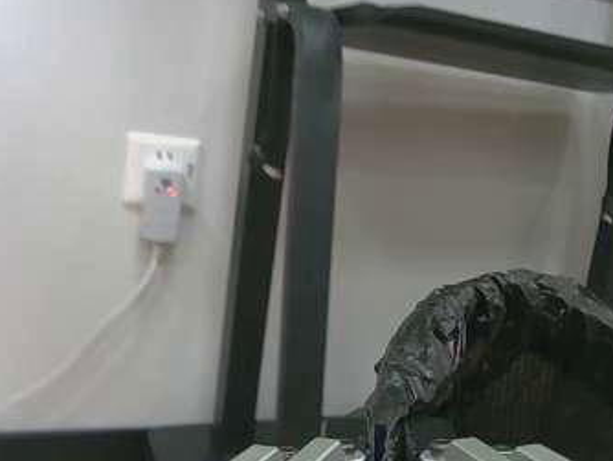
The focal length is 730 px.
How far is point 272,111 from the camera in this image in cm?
75.7

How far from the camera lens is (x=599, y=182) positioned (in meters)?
1.08

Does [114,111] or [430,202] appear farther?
[430,202]

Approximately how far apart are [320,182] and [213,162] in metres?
0.28

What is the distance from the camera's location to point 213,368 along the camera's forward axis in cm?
94.8

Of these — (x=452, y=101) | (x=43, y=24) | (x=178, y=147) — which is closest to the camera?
(x=43, y=24)

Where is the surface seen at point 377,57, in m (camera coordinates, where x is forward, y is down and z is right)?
(0.927, -0.219, 0.091)

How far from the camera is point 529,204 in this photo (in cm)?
104.8

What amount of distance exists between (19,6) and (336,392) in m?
0.62

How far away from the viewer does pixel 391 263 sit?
3.268 feet

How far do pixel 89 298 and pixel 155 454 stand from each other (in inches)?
8.02

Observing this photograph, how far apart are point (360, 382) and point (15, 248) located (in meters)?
0.48

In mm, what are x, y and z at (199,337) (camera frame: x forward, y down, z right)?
(935, 138, -137)

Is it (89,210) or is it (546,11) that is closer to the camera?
(89,210)

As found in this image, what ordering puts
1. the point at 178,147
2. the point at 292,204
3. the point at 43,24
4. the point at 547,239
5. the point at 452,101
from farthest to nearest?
1. the point at 547,239
2. the point at 452,101
3. the point at 178,147
4. the point at 43,24
5. the point at 292,204

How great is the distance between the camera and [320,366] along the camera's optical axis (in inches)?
25.46

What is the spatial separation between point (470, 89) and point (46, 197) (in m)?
0.56

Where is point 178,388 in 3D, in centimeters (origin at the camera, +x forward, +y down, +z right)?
(94.0, 20.6, -16.5)

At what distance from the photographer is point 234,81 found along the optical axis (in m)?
0.88

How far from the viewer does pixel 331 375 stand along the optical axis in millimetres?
1001

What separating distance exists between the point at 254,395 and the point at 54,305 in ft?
0.87

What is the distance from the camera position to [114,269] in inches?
34.82

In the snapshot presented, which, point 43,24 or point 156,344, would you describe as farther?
point 156,344
